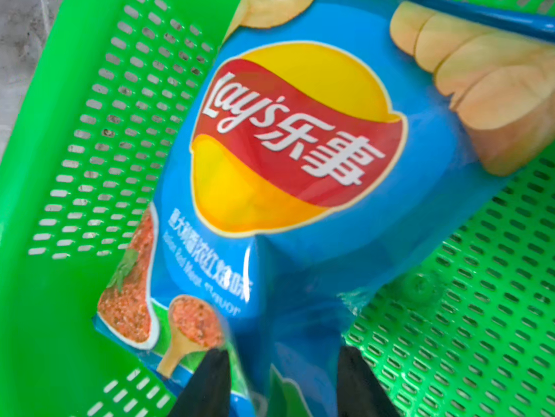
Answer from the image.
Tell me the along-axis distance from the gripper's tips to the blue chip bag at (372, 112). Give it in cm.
about 4.6cm
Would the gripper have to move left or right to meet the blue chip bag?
right
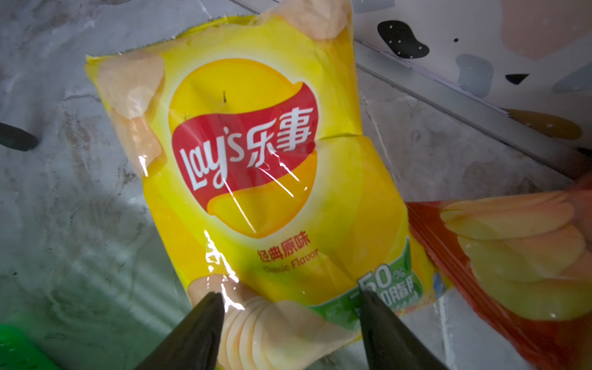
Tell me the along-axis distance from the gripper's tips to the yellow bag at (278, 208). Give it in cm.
about 1.6cm
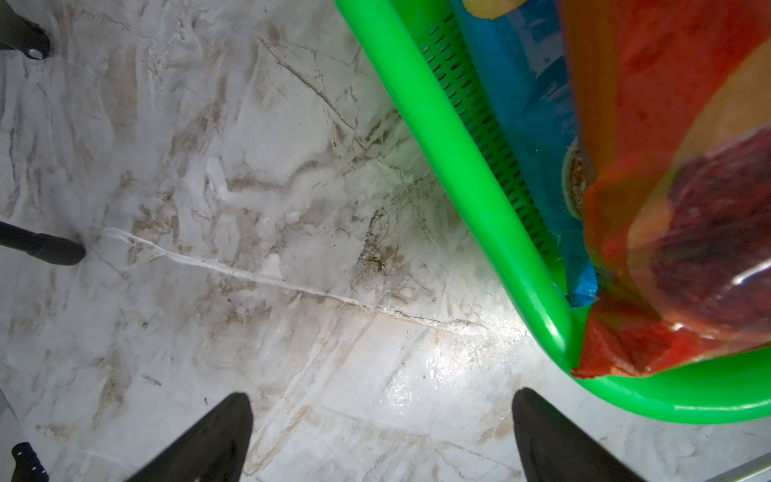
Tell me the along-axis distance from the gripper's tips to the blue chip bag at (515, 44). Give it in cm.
about 8.2cm
